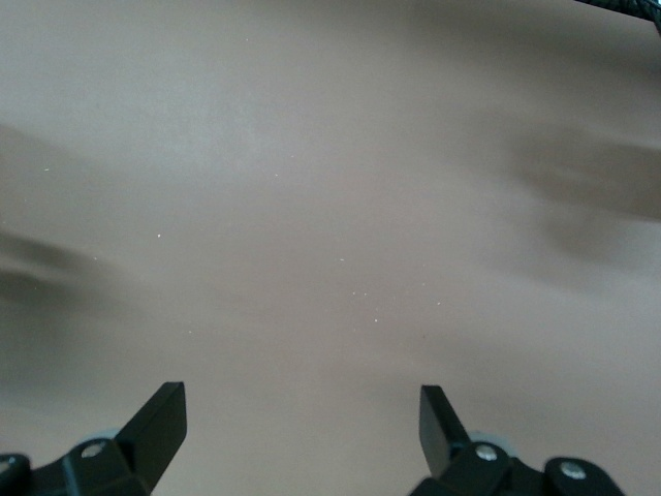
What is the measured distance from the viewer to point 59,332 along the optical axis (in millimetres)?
595

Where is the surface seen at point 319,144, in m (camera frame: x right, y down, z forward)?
(-0.019, -0.146, 0.554)

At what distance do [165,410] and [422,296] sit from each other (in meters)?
0.472

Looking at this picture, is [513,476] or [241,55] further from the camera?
[241,55]

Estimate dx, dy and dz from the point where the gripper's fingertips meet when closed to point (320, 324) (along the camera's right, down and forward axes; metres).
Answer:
(-0.007, 0.049, 0.413)

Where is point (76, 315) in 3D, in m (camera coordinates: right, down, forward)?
(-0.382, 0.099, 0.591)

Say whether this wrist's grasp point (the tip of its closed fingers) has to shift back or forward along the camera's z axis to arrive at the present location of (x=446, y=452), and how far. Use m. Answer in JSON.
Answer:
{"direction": "back", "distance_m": 0.049}

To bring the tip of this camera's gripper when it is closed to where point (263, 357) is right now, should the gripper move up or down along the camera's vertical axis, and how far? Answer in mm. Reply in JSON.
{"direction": "down", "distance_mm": 98}

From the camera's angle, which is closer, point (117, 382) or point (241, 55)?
point (241, 55)

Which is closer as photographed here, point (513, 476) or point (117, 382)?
point (513, 476)

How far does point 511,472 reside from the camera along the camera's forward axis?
3.92 inches

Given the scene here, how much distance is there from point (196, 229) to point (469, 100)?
420mm

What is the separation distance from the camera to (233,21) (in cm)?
54.4

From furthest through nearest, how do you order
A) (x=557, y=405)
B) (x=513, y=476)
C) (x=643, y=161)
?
(x=557, y=405) → (x=643, y=161) → (x=513, y=476)

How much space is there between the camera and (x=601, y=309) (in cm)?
55.7

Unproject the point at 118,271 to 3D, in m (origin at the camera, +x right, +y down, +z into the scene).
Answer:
(-0.315, 0.032, 0.583)

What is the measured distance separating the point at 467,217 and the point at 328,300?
226 mm

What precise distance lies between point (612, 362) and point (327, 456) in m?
0.434

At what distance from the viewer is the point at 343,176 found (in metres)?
0.557

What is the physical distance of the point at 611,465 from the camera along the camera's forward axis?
0.576m

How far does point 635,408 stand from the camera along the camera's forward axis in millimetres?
567

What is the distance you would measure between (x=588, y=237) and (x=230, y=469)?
62.1 centimetres

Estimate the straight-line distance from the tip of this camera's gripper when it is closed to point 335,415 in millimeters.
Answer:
464

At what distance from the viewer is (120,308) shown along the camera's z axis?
0.588m

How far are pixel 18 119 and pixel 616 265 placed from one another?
2.861 ft

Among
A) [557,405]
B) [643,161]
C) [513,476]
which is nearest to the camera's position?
[513,476]

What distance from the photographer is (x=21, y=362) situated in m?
0.602
